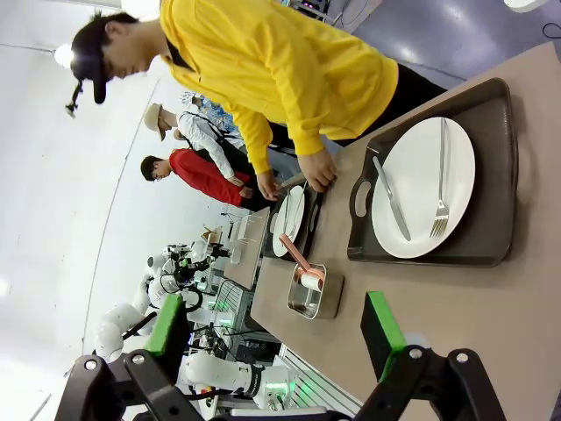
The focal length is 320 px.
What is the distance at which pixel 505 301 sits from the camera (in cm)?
32.4

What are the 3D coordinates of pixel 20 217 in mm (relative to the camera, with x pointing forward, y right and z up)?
(3385, -3663, -29)

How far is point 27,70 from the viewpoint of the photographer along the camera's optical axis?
11.011 ft

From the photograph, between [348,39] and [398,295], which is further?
[348,39]

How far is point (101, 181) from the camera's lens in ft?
12.921

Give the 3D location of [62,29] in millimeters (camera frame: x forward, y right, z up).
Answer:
(3129, -3074, 2608)

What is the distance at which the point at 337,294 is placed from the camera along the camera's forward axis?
2.234 ft

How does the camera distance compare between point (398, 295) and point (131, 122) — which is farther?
point (131, 122)

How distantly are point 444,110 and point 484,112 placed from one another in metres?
0.090

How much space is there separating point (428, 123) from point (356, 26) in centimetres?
351.0

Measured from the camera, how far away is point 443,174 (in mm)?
475

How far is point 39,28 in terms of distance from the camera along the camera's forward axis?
2.990 metres

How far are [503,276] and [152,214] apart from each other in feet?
14.659

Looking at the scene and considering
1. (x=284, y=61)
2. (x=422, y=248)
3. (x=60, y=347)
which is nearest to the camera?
(x=422, y=248)

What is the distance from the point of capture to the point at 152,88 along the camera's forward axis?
4248 mm

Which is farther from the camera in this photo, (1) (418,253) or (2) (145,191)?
(2) (145,191)

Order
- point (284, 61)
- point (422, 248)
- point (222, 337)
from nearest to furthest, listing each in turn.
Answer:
point (422, 248) < point (284, 61) < point (222, 337)

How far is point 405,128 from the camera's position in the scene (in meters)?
0.612

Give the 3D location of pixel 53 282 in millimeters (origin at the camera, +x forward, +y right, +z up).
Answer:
(3580, -3192, -935)

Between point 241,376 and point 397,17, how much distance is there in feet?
9.937

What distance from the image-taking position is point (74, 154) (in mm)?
3766

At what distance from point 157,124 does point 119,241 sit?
105.07 inches

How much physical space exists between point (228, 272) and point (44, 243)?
9.474 feet
